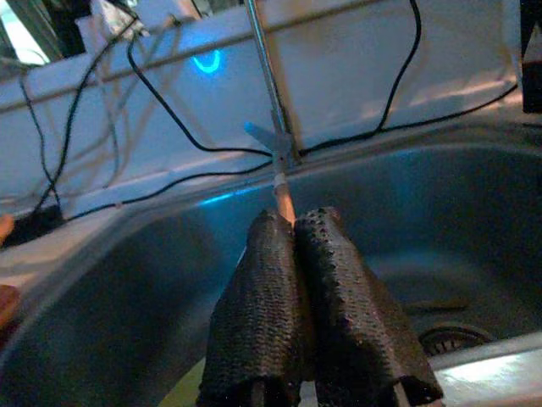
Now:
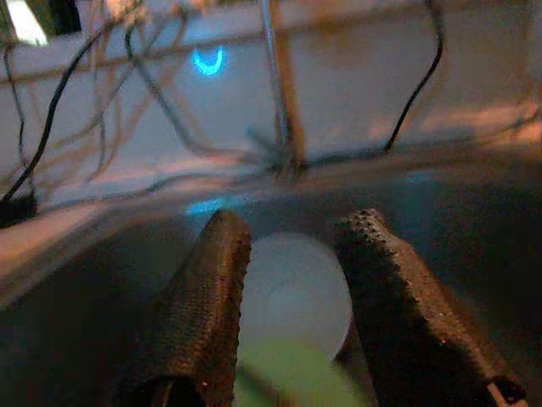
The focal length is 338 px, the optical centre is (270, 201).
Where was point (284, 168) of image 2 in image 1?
[285, 156]
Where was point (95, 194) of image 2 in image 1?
[114, 198]
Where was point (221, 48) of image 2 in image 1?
[216, 50]
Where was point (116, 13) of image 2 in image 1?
[116, 30]
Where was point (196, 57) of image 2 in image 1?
[193, 61]
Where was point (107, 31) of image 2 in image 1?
[110, 48]
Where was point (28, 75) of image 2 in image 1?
[43, 96]
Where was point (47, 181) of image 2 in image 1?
[69, 191]
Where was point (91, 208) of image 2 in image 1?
[112, 211]
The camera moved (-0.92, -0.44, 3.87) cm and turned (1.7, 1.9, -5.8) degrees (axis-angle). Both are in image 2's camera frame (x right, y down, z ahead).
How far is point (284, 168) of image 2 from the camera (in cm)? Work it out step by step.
Match in image 1: (285, 156)
Lens distortion: small
With the camera's turn undone = (285, 156) rotated by (-1.7, -1.9, 5.8) degrees = (278, 167)
Parallax in x = 278 - 284 = -6 px, too small to triangulate
Estimated depth: about 48.7 cm
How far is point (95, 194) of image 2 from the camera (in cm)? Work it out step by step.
Match in image 1: (114, 198)
Lens distortion: small
With the camera's turn undone = (114, 198) rotated by (-1.7, -1.9, 5.8) degrees = (101, 191)
Parallax in x = 101 - 95 = 6 px, too small to triangulate
Estimated depth: about 54.4 cm
